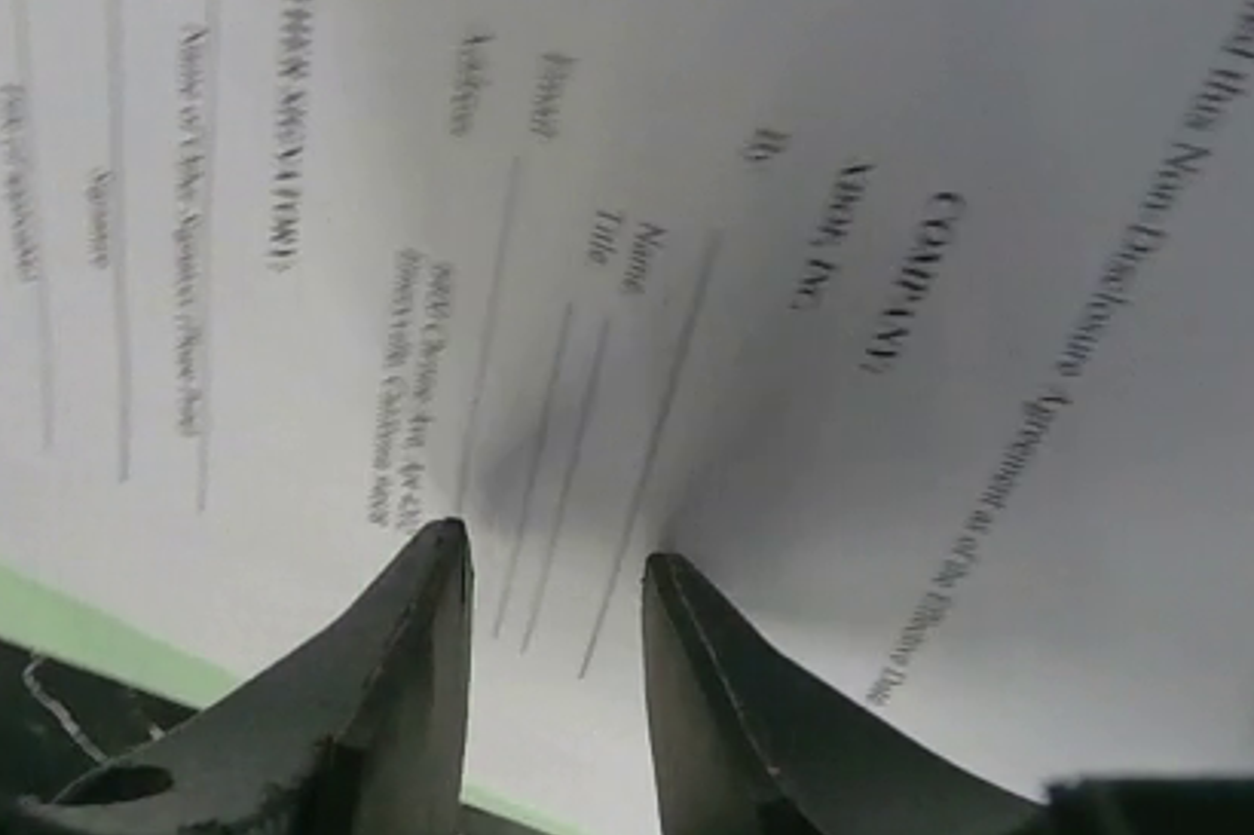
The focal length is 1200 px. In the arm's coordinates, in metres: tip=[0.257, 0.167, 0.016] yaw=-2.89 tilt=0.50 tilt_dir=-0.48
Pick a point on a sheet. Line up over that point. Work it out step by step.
Sheet: pixel (876, 145)
Spot straight below the gripper: (569, 546)
Error right in the image ≈ 0.032 m
Error up in the image ≈ 0.057 m
Image right, in the arm's axes = (cos(yaw), sin(yaw)) = (cos(-2.89), sin(-2.89)) = (-0.969, -0.249)
Image up, in the arm's axes = (-sin(yaw), cos(yaw)) = (0.249, -0.969)
Move = error right * image right + error up * image up = 0.032 * (-0.969, -0.249) + 0.057 * (0.249, -0.969) = (-0.017, -0.063) m
Target = tip + move = (0.257, 0.167) + (-0.017, -0.063) = (0.240, 0.104) m
Length of the move = sqrt((-0.017)^2 + (-0.063)^2) = 0.065 m
Lined up before moving (within 0.02 m)? 0.065 >= 0.02, so no
